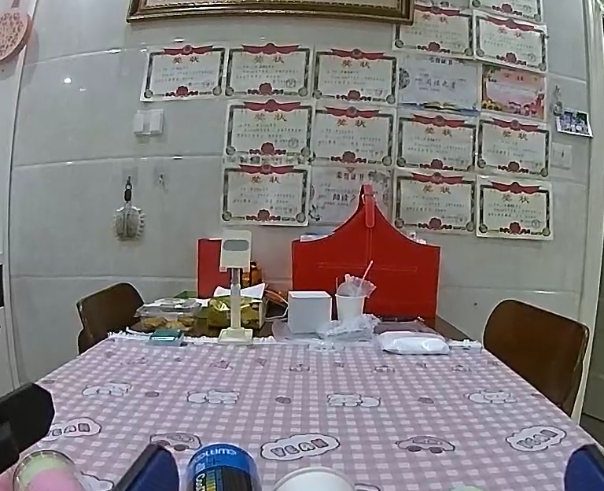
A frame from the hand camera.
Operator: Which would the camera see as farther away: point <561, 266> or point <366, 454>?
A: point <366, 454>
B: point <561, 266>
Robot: B
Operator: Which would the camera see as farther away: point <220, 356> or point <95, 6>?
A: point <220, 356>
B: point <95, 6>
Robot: B
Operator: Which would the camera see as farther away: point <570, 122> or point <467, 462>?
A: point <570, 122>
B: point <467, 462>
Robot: A
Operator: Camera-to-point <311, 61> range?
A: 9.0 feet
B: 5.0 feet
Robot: B
